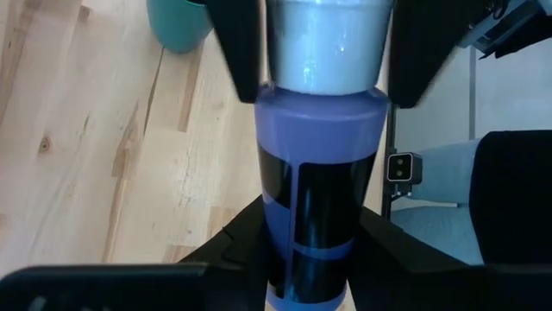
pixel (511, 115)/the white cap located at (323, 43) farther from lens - Pixel (511, 115).
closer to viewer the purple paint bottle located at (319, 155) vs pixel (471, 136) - The purple paint bottle located at (319, 155).
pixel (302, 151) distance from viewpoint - 0.06 metres.
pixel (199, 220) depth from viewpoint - 0.33 metres.
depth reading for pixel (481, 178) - 0.64 metres.
